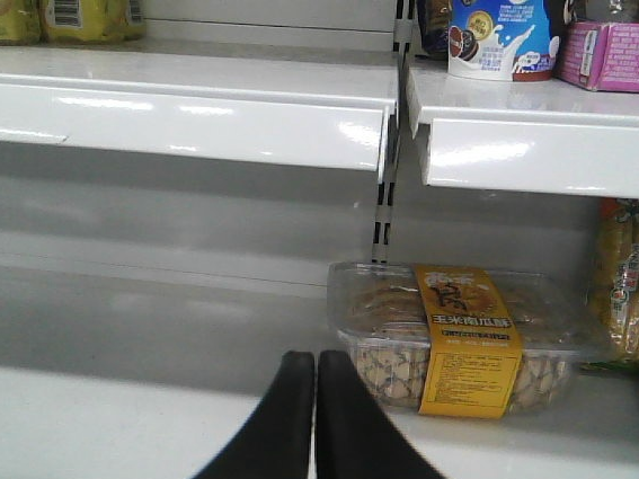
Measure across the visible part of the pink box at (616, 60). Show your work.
True size: about 3.4 cm
Edges: (616, 90), (618, 23)
Size in pixels = sqrt((618 - 616)^2 + (90 - 23)^2) = 67 px
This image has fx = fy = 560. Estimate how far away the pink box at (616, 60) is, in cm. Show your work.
Distance = focal length * true size / size in pixels = 560 * 3.4 / 67 = 28.4 cm
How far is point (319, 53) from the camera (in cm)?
51.5
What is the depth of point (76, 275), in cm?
73.9
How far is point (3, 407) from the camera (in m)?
0.50
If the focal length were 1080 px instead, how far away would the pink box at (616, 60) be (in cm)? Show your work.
Distance = focal length * true size / size in pixels = 1080 * 3.4 / 67 = 54.8 cm
